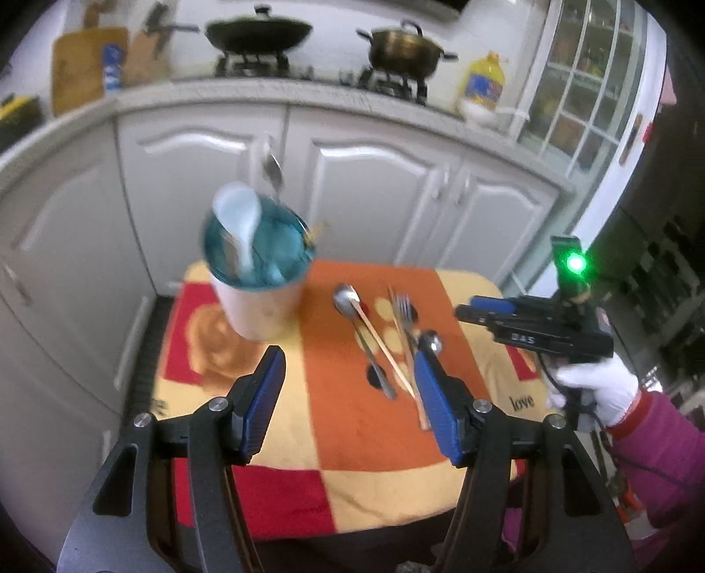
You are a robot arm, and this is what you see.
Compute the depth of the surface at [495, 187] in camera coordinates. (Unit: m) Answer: 0.677 meters
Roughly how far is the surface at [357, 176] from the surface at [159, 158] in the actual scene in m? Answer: 0.505 meters
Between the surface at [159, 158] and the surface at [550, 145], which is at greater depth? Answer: the surface at [550, 145]
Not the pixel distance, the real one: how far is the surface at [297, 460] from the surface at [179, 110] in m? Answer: 0.679 meters
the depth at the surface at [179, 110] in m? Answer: 0.418 meters
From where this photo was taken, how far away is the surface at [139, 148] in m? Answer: 0.451 meters
